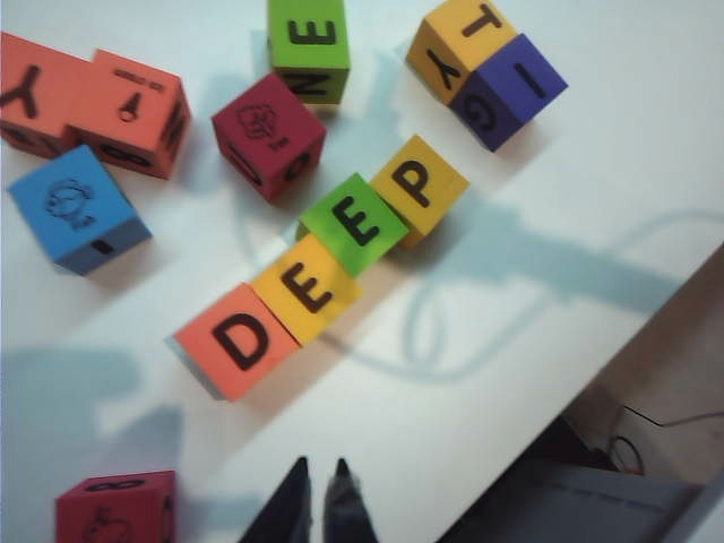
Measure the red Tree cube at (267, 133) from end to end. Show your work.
True span ~ 6.3 cm
Edge pixels: (235, 99), (302, 172)
Span in the image = sqrt((302 - 235)**2 + (172 - 99)**2) = 99 px
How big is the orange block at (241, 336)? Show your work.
True span ~ 4.9 cm
Edge pixels: (202, 369), (270, 312)
Span in the image = sqrt((270 - 202)**2 + (369 - 312)**2) = 89 px
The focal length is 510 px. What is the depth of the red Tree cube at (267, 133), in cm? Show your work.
Distance = focal length * true span / span in the image = 510 * 6.3 / 99 = 32.5 cm
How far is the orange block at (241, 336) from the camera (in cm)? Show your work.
Distance = focal length * true span / span in the image = 510 * 4.9 / 89 = 28.1 cm
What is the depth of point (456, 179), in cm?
34.1
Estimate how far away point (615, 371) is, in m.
1.135
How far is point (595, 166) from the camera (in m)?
0.425
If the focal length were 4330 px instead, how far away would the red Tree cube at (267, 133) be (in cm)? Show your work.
Distance = focal length * true span / span in the image = 4330 * 6.3 / 99 = 275.5 cm
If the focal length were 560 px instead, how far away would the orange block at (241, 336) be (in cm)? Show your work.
Distance = focal length * true span / span in the image = 560 * 4.9 / 89 = 30.8 cm
